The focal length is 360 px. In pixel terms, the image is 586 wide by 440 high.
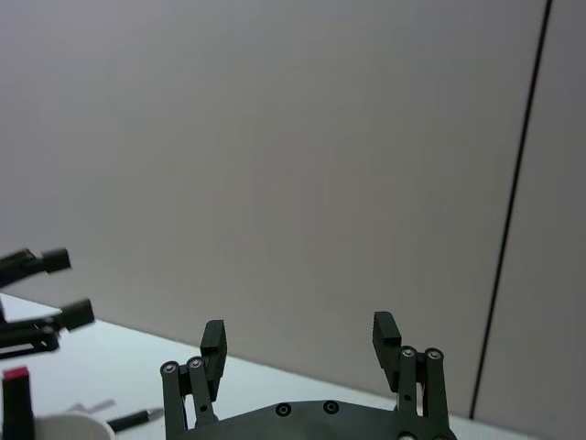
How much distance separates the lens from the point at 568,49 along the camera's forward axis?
0.278m

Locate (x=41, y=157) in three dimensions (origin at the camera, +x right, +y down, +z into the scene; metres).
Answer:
(-0.361, -0.091, 0.516)

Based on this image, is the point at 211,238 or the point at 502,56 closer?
the point at 502,56

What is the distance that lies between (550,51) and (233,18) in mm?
288

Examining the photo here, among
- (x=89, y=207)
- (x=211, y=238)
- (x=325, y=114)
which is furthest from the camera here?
(x=89, y=207)

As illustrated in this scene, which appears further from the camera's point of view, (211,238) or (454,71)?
(211,238)

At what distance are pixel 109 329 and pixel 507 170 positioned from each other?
20.91 inches

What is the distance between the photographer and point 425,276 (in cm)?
36.2

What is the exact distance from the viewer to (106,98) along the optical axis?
1.478 ft

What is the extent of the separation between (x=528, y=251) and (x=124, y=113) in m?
0.467

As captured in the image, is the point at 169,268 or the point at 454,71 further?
the point at 169,268

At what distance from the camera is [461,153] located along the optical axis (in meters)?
0.323

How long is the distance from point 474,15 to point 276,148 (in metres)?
0.212

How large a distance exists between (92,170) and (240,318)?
0.284 meters

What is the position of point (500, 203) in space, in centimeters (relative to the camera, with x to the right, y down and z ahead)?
(18.7, -1.6, 32.1)

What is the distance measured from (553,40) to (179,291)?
475mm

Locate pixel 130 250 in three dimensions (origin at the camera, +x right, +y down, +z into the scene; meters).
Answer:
(-0.224, 0.042, 0.499)

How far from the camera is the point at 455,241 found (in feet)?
1.126

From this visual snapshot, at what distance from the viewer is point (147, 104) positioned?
43.0cm

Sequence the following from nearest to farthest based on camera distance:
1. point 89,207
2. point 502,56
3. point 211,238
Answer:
point 502,56 < point 211,238 < point 89,207

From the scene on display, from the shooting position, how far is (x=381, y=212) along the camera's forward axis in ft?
1.189

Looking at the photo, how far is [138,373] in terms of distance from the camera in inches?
17.13

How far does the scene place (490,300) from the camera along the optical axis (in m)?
0.345
